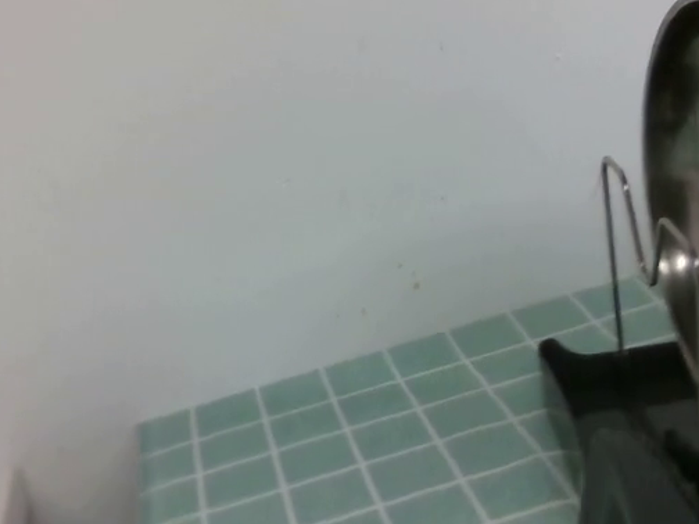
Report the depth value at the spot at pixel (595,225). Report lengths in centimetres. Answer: The camera is 67.4cm from the spot at pixel (595,225).
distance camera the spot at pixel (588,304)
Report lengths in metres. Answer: Around 0.670m.
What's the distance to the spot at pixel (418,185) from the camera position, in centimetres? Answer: I'd say 62.4cm.
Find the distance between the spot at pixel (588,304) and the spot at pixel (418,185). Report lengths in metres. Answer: 0.171m or so.
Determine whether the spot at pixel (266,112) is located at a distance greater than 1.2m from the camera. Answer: No
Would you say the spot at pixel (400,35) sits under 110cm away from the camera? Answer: Yes
